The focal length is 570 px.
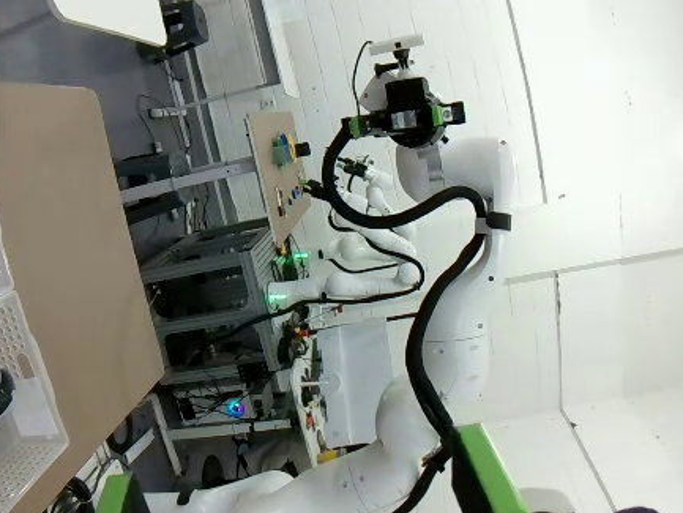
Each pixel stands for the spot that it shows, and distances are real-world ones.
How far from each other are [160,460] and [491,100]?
278.7 cm

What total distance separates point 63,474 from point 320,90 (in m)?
3.15

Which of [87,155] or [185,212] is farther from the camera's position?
[185,212]

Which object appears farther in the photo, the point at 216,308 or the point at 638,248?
the point at 638,248

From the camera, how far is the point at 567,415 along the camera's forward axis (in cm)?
376.7

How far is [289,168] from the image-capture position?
2646 millimetres

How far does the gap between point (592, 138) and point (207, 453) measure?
2.97m

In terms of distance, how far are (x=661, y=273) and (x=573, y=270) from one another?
66.6 centimetres

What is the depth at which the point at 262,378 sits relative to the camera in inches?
100.84

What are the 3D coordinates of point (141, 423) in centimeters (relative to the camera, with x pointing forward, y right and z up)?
(229.3, -86.0, -72.2)

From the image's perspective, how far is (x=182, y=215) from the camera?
10.156 feet

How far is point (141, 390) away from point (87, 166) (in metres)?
0.42

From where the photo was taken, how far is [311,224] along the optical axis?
3638 mm

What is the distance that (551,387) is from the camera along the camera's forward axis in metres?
3.80

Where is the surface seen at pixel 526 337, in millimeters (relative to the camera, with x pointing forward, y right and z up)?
(3736, 1263, -525)

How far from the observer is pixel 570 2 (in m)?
3.20

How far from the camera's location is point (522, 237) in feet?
11.79

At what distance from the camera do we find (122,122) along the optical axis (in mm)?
2774

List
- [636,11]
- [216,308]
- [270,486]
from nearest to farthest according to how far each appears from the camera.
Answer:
[270,486], [216,308], [636,11]

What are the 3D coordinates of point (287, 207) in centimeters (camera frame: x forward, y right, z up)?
(255.9, -23.8, 22.1)

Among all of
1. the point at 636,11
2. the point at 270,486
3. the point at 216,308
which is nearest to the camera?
the point at 270,486

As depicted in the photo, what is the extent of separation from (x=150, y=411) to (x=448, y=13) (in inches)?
112.10

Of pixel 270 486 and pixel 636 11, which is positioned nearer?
pixel 270 486
